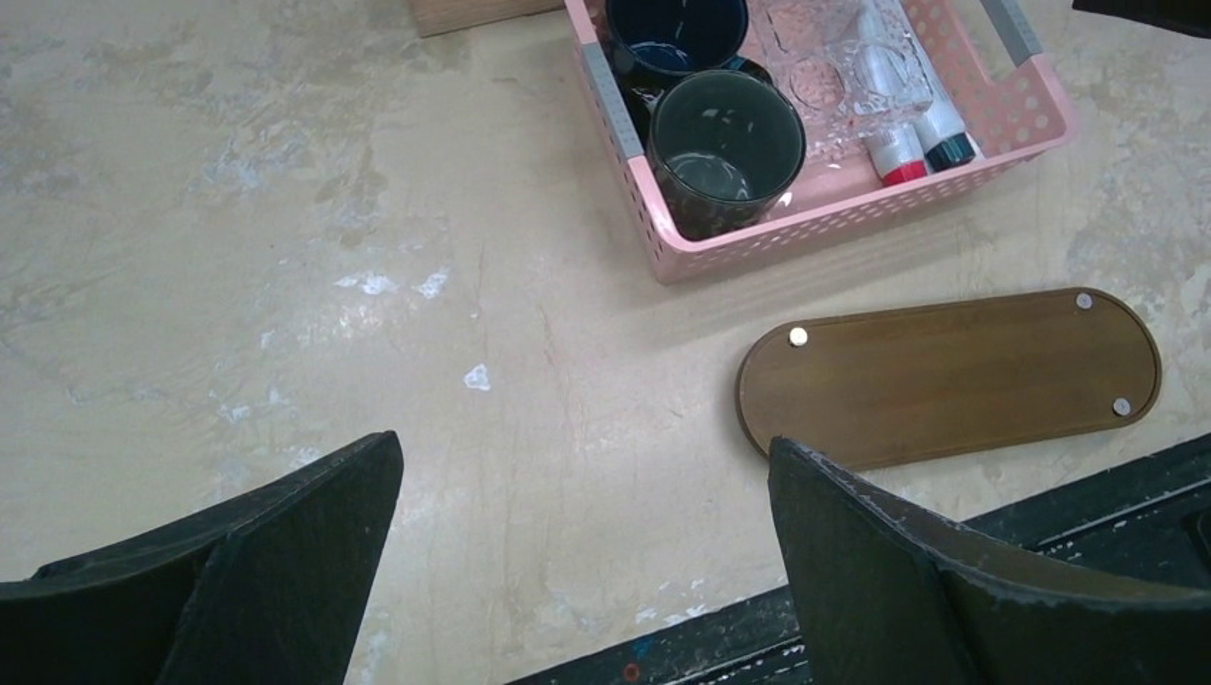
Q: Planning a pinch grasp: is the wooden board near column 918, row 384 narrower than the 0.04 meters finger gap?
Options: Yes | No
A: No
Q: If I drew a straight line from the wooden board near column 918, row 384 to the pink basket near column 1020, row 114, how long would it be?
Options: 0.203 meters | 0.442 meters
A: 0.203 meters
